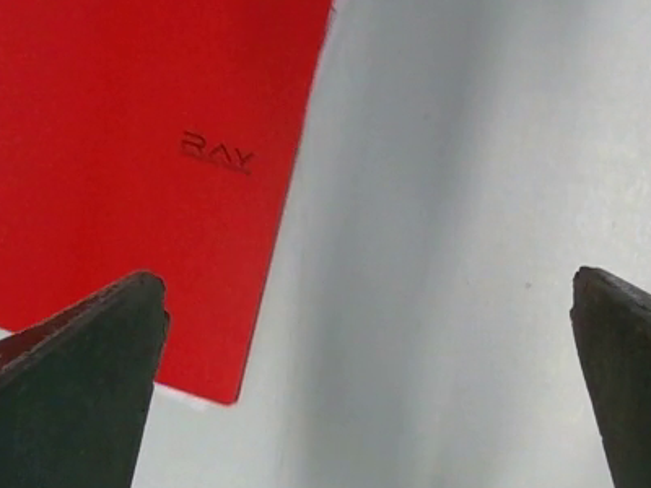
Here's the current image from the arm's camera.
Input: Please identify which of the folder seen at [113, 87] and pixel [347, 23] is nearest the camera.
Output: pixel [347, 23]
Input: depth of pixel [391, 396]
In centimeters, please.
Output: approx. 39.8 centimeters
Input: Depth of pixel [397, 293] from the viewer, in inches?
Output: approx. 14.8 inches
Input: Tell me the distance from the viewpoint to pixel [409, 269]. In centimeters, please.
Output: approx. 36.9 centimeters
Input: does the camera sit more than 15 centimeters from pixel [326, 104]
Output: yes
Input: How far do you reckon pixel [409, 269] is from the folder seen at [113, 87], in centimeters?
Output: approx. 19.0 centimeters
